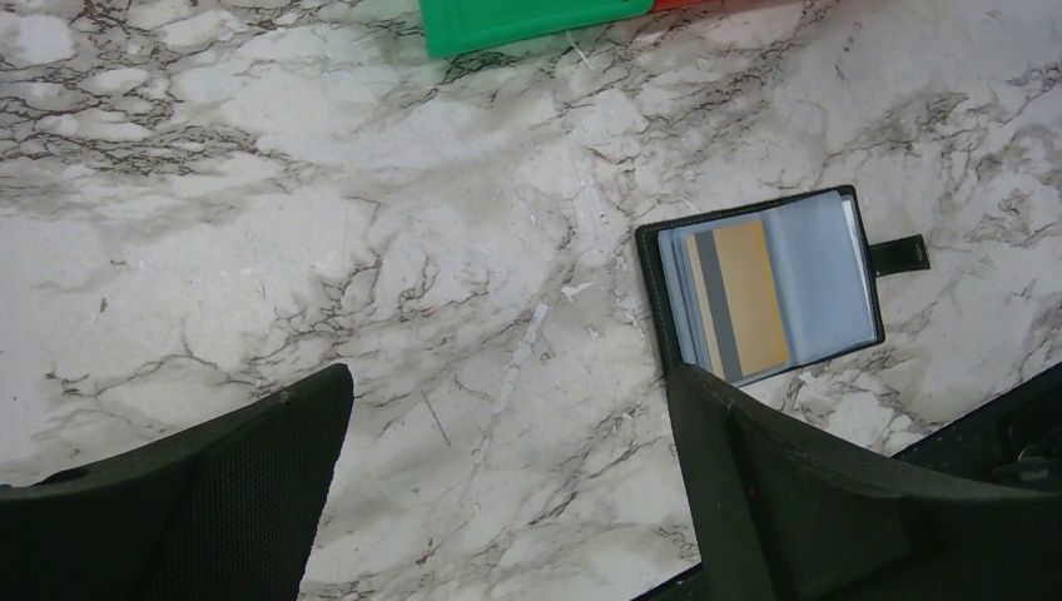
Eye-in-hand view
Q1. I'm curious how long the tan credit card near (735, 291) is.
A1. About 8.5 cm.

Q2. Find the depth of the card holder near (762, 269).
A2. About 31.6 cm.

